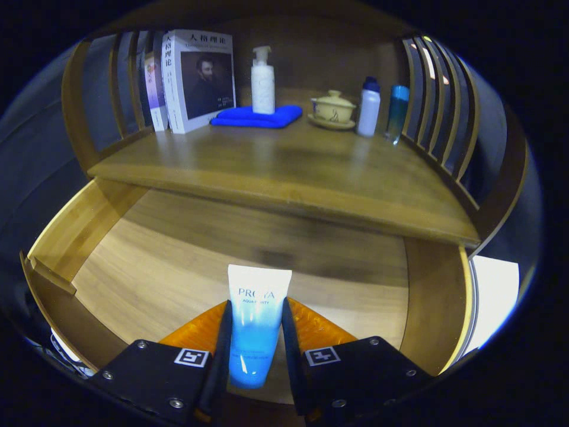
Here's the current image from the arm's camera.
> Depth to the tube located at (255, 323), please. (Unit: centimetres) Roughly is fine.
~12 centimetres
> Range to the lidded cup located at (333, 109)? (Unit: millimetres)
~272 millimetres
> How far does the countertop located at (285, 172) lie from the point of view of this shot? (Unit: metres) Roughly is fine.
~0.18 metres
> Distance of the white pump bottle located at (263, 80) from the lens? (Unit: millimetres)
~269 millimetres
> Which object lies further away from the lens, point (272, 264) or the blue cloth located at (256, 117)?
The blue cloth located at (256, 117)
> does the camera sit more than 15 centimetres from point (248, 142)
Yes
